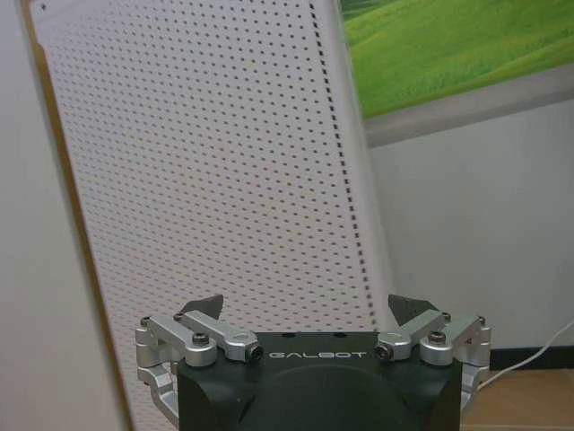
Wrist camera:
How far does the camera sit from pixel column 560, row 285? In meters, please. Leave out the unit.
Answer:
0.910
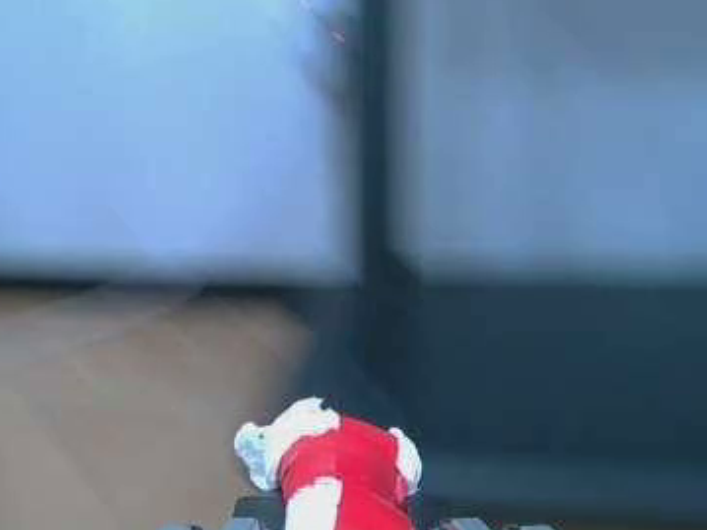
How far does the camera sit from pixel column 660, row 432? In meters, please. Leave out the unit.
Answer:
0.617
